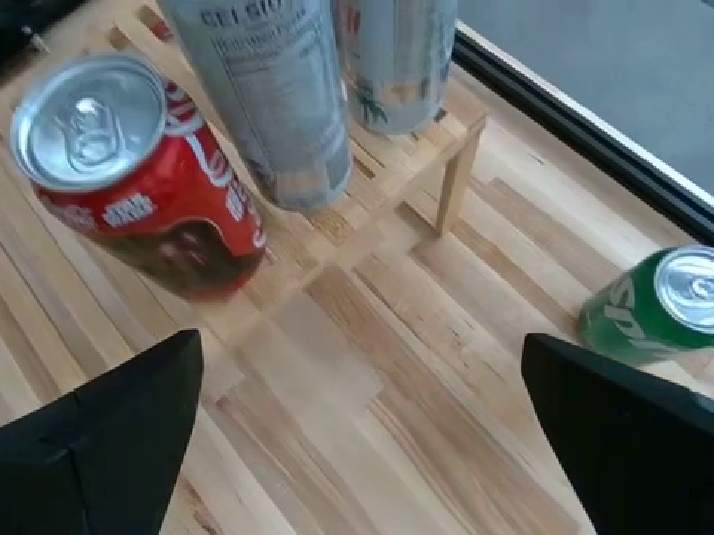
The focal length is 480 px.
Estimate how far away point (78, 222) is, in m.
0.17
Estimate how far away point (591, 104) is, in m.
1.39
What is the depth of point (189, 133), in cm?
16.7
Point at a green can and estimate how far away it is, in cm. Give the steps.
Pixel: (677, 303)
Endpoints: (656, 252), (681, 352)
Apparent span = sqrt((681 - 656)**2 + (352 - 252)**2) = 103 px
True span ~ 6.1 cm
Distance = focal length * true span / apparent span = 480 * 6.1 / 103 = 28.4 cm
